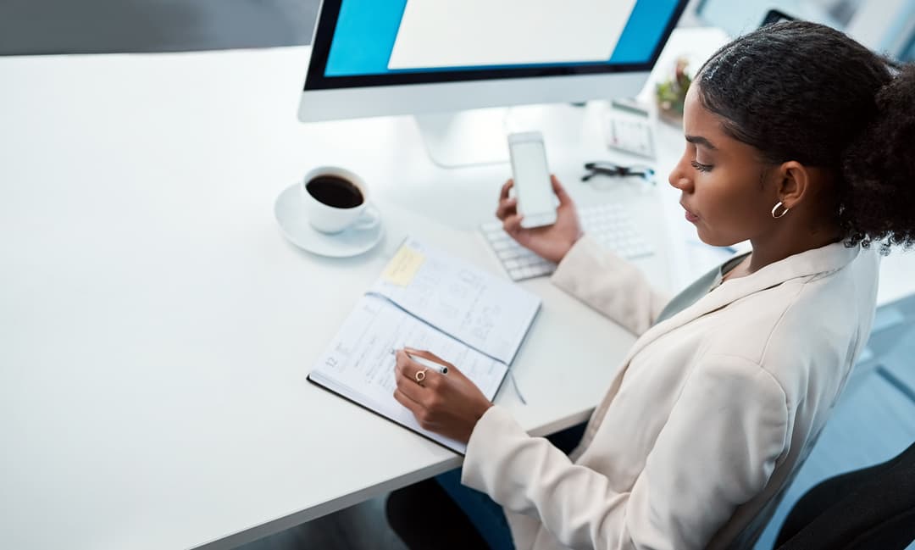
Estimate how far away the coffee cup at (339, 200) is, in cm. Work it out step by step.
Opposite edges: (303, 200), (369, 200)
True size ≈ 8.9 cm
Size in pixels = 369 − 303 = 66 px
Focal length ≈ 700 px
Depth = focal length × true size / size in pixels = 700 × 8.9 / 66 = 94.4 cm
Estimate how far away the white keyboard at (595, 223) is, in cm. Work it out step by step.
Opposite edges: (494, 253), (645, 229)
True size ≈ 24.2 cm
Size in pixels = √((645 − 494)² + (253 − 229)²) = 153 px
Depth = focal length × true size / size in pixels = 700 × 24.2 / 153 = 110.7 cm
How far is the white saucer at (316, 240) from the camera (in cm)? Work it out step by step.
Opposite edges: (274, 206), (380, 242)
True size ≈ 15.2 cm
Size in pixels = √((380 − 274)² + (242 − 206)²) = 112 px
Depth = focal length × true size / size in pixels = 700 × 15.2 / 112 = 95.0 cm
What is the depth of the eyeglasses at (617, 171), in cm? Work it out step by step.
Opposite edges: (584, 172), (654, 171)
True size ≈ 12.4 cm
Size in pixels = √((654 − 584)² + (172 − 171)²) = 70 px
Depth = focal length × true size / size in pixels = 700 × 12.4 / 70 = 124.0 cm
